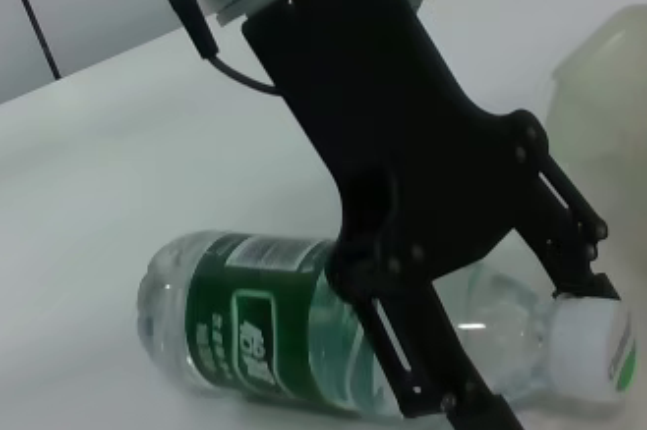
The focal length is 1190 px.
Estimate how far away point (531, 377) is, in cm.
38.4
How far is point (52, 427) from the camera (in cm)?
47.4
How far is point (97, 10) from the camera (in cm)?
88.5
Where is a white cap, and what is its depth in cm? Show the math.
Position in the image: (590, 346)
Edges: (589, 398), (594, 298)
Apparent size = sqrt((594 - 589)^2 + (398 - 298)^2) = 100 px
Physical size: about 3.1 cm
Distance from the camera = focal length * physical size / apparent size = 1190 * 3.1 / 100 = 36.9 cm
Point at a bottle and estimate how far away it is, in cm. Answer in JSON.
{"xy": [240, 315], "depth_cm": 41.1}
